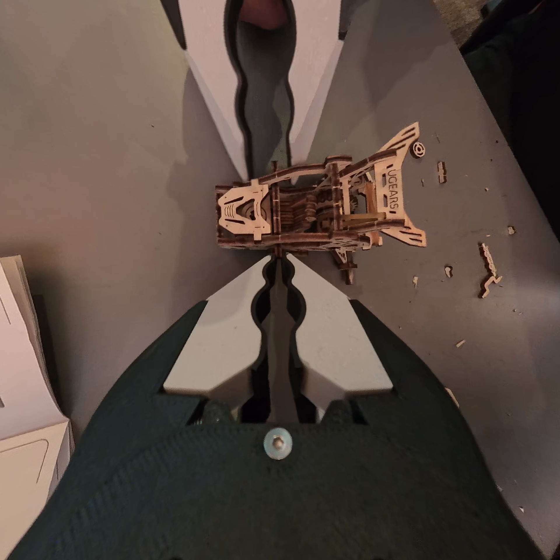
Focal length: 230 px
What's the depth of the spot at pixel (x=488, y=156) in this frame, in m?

Depth: 0.231 m.

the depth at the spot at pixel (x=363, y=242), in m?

0.132 m.

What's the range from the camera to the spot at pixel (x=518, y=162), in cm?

Looks like 25.5 cm.

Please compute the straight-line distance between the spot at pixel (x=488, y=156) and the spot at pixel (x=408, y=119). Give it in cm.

Estimated: 9.8 cm.

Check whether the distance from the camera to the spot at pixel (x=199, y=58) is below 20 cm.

yes

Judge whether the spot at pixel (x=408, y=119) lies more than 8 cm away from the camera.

yes

